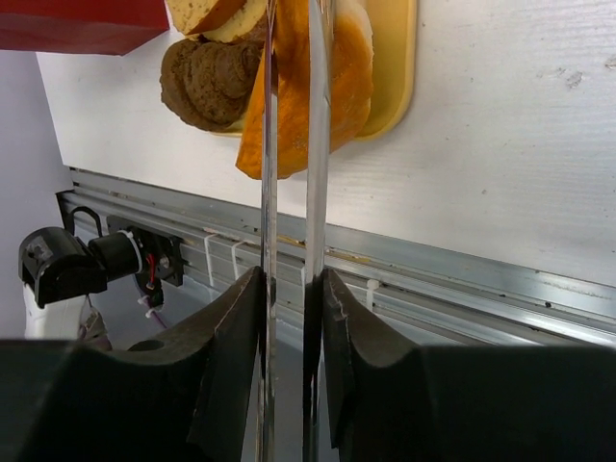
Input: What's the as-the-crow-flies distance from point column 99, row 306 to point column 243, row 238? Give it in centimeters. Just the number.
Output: 55.1
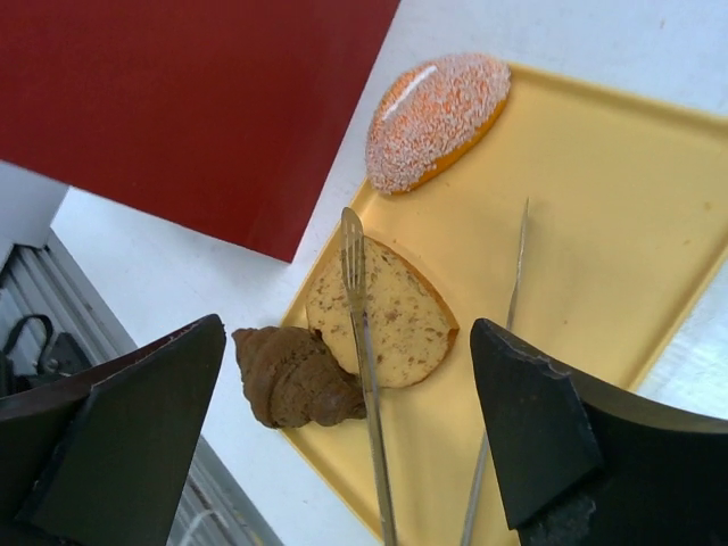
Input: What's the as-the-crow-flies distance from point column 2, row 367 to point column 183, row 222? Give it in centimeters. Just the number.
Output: 27.2
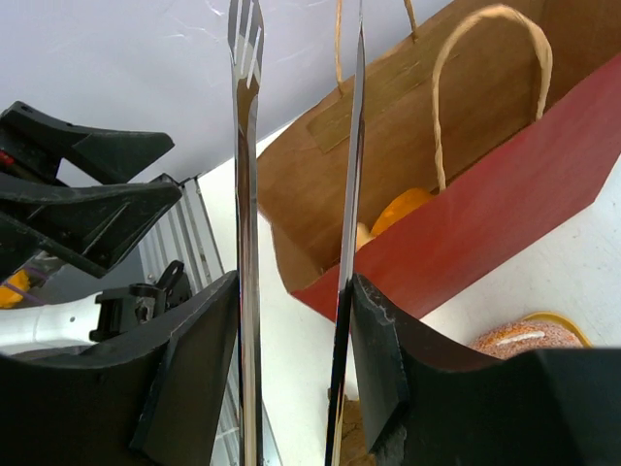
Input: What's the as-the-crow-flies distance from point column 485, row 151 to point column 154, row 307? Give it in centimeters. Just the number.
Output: 46.1
